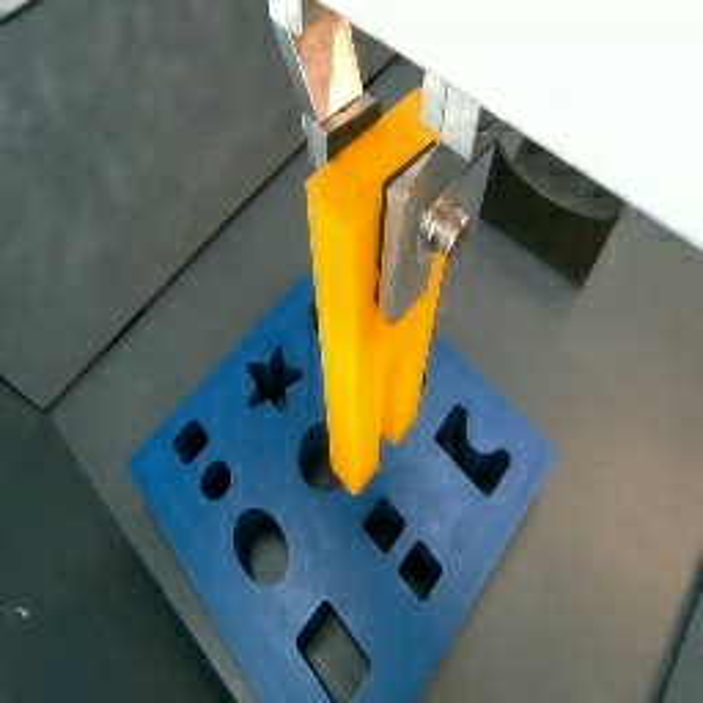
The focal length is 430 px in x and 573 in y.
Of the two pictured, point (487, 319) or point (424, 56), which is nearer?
point (424, 56)

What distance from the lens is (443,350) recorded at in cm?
35.0

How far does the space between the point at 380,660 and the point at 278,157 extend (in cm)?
40.7

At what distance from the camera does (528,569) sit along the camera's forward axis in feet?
1.08

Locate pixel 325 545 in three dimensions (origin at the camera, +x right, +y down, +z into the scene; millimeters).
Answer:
(-12, 98, 294)

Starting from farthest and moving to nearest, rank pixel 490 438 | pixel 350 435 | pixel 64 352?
1. pixel 64 352
2. pixel 490 438
3. pixel 350 435

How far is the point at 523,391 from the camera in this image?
0.39 metres

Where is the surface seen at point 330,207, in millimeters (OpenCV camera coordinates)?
(-4, -31, 123)

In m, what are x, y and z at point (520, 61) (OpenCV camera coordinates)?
(0.029, -0.036, 0.069)

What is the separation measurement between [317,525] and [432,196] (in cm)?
22.3

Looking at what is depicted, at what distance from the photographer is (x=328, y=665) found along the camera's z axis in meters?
0.31

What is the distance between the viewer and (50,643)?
22.6cm

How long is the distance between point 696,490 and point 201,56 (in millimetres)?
550

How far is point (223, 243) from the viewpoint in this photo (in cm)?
47.2

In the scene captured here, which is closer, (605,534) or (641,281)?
(605,534)

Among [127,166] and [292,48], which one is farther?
[127,166]

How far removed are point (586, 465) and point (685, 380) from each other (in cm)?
12.0

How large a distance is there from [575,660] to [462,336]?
21.4 centimetres

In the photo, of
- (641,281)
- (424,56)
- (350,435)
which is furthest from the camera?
(641,281)

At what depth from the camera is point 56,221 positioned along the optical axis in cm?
39.1

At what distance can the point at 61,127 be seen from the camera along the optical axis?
1.278ft

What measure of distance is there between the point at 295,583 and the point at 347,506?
5.2 centimetres

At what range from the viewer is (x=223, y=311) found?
436 mm
